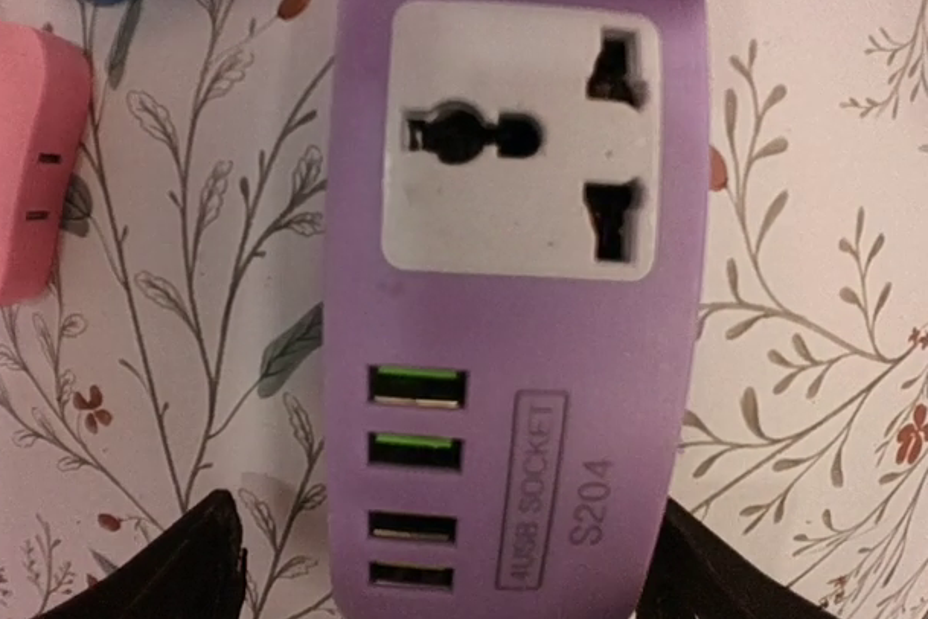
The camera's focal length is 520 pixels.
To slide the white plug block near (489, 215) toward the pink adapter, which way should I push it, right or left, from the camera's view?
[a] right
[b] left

b

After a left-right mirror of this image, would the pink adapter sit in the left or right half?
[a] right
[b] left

a

